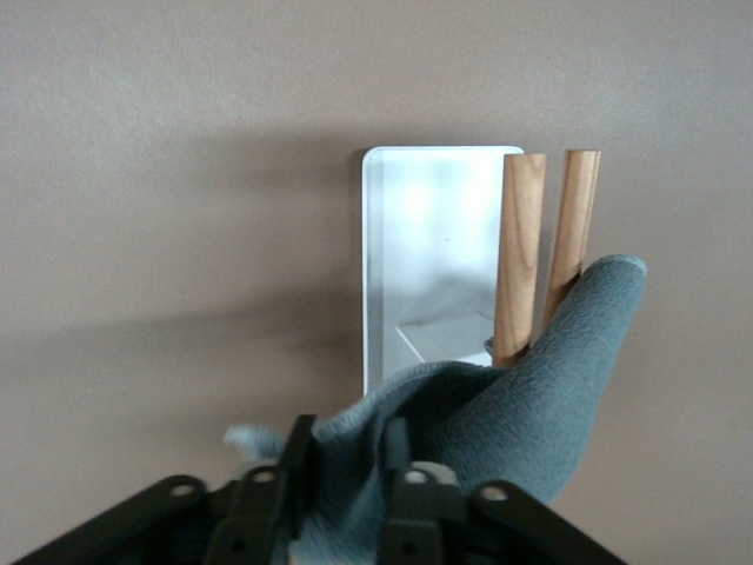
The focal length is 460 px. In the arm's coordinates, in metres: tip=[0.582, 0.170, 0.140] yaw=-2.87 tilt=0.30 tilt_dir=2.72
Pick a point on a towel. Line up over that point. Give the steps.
Towel: pixel (518, 400)
Going straight down, the gripper lands at: (351, 460)
Gap right in the picture: about 0.057 m
Gap up in the picture: about 0.022 m
Picture right, in the arm's axes = (cos(yaw), sin(yaw)) = (cos(-2.87), sin(-2.87)) = (-0.963, -0.268)
Picture up, in the arm's axes = (-sin(yaw), cos(yaw)) = (0.268, -0.963)
Move = gap right * picture right + gap up * picture up = 0.057 * (-0.963, -0.268) + 0.022 * (0.268, -0.963) = (-0.049, -0.036) m
New position = tip + move = (0.582, 0.170) + (-0.049, -0.036) = (0.533, 0.134) m
Distance to move = sqrt((-0.049)^2 + (-0.036)^2) = 0.061 m
Lined up to begin with (within 0.02 m)? 0.061 >= 0.02, so no
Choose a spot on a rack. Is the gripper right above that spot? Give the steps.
Rack: pixel (431, 258)
Going straight down, the gripper lands at: (351, 460)
Gap right in the picture: about 0.077 m
Gap up in the picture: about 0.041 m
Picture right, in the arm's axes = (cos(yaw), sin(yaw)) = (cos(-2.87), sin(-2.87)) = (-0.963, -0.268)
Picture up, in the arm's axes = (-sin(yaw), cos(yaw)) = (0.268, -0.963)
Move = gap right * picture right + gap up * picture up = 0.077 * (-0.963, -0.268) + 0.041 * (0.268, -0.963) = (-0.063, -0.060) m
New position = tip + move = (0.582, 0.170) + (-0.063, -0.060) = (0.519, 0.110) m
Distance to move = sqrt((-0.063)^2 + (-0.060)^2) = 0.087 m
Lined up (within 0.02 m)? 0.087 >= 0.02, so no
